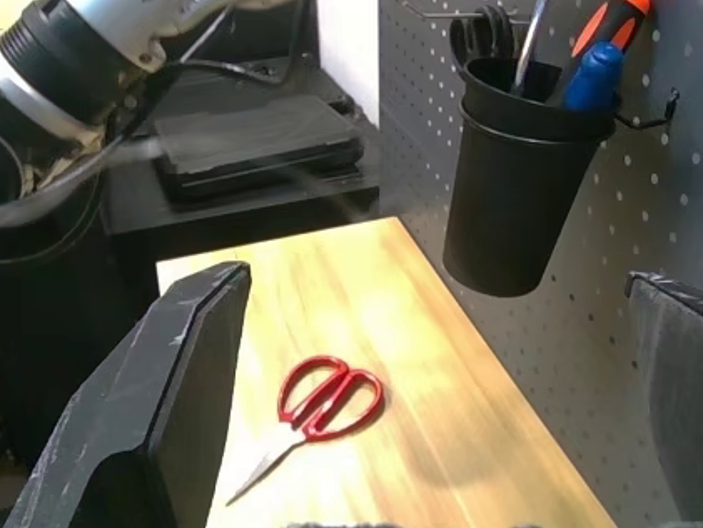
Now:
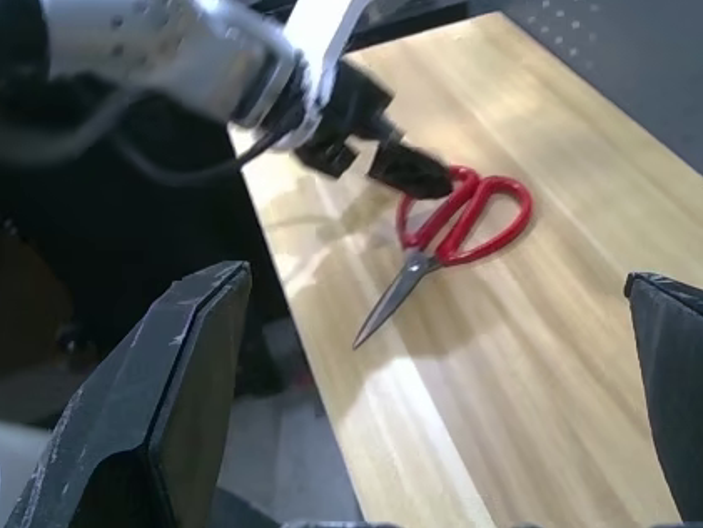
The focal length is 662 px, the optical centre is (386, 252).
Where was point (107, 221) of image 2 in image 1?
[46, 345]
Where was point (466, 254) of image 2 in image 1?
[327, 433]
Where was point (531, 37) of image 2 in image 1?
[416, 245]
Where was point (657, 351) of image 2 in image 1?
on the gripper
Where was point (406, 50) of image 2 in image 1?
[314, 242]
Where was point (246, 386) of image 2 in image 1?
hidden
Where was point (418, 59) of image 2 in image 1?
[322, 250]
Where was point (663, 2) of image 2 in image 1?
hidden
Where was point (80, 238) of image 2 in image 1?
[18, 358]
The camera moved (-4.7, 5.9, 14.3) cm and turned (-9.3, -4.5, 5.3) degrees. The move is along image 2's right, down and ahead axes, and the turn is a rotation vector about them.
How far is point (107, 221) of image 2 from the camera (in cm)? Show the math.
In image 1: (46, 345)
Lens distortion: small
Without the rotation = (46, 345) rotated by (9.3, 4.5, -5.3) degrees = (118, 263)
Parallax in y = 263 - 221 = 42 px
Pixels from centre = 263 - 252 = 11 px
Depth = (focal length * move down - pixels from centre * move ahead) / parallax = (662 * 5.9 - 11 * 14.3) / 42 = (3905.8 - 157.3) / 42 = 3748.5 / 42 = 89.2 cm
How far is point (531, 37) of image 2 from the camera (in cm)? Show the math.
In image 1: (416, 245)
Lens distortion: small
Without the rotation = (416, 245) rotated by (9.3, 4.5, -5.3) degrees = (463, 131)
Parallax in y = 131 - 37 = 94 px
Pixels from centre = 131 - 252 = -121 px
Depth = (focal length * move down - pixels from centre * move ahead) / parallax = (662 * 5.9 - (-121) * 14.3) / 94 = (3905.8 - (-1730.3)) / 94 = 5636.1 / 94 = 60.0 cm
